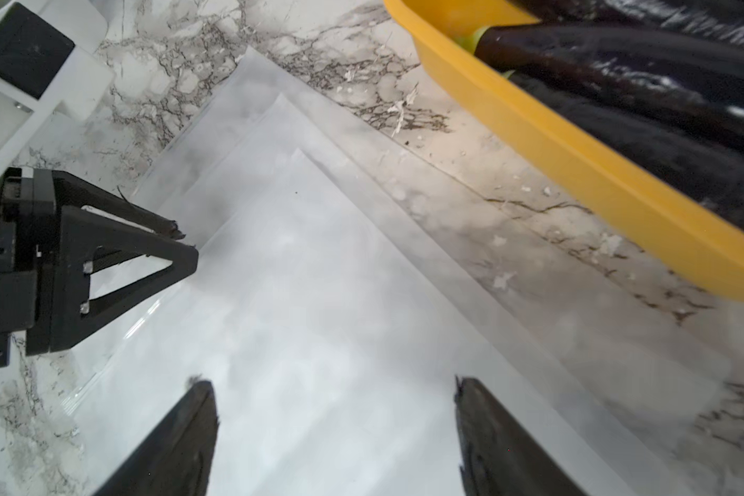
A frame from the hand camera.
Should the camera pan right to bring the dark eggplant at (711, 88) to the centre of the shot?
yes

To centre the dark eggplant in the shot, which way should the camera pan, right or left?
right

